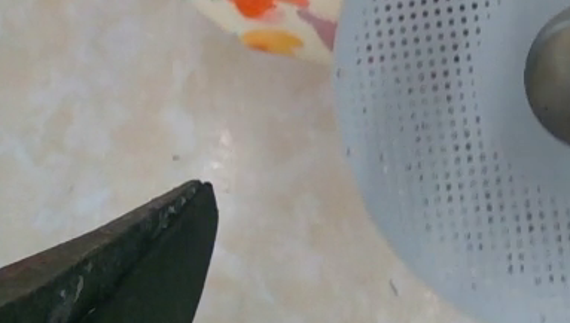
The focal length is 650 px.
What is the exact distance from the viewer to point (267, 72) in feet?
1.07

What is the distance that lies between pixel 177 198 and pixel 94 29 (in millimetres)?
253

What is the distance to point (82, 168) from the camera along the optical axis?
37.1 cm

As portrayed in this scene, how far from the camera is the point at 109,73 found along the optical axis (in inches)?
14.24

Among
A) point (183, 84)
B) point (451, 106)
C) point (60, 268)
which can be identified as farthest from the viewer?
point (183, 84)

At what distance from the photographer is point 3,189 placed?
391mm

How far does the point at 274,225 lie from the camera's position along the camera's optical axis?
1.087 feet

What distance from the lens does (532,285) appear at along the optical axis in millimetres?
220

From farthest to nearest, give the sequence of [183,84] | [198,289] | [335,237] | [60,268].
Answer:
[183,84], [335,237], [198,289], [60,268]

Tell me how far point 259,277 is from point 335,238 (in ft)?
0.15

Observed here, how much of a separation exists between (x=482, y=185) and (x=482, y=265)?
29 millimetres

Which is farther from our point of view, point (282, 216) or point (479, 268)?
point (282, 216)

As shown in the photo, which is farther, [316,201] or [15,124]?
[15,124]

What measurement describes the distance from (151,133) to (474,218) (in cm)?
19.0

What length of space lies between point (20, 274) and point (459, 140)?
161 millimetres

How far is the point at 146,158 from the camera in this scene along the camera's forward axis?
1.169ft

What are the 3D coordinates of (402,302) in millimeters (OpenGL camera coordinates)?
(56, -67, -308)

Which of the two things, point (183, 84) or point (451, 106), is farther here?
point (183, 84)

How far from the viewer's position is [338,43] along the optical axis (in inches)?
9.63

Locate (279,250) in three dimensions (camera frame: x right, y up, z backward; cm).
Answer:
(-0.1, -4.4, -33.1)

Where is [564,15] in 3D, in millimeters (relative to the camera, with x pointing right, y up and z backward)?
(105, 55, -225)

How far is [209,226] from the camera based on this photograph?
0.496 ft
